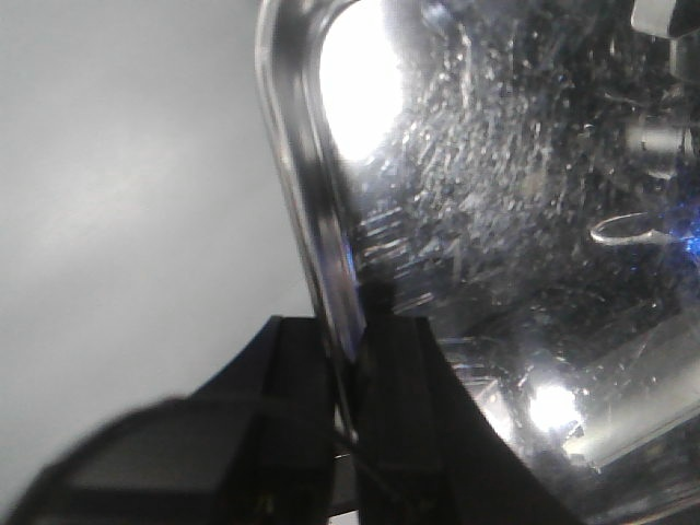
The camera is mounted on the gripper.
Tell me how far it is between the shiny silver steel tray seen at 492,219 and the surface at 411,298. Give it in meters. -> Approximately 0.026 m
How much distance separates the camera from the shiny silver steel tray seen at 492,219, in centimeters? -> Approximately 11.7 cm
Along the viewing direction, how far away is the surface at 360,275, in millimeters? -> Approximately 127 mm
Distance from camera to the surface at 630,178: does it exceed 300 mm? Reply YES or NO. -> NO
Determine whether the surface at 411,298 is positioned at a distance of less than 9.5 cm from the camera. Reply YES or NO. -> NO
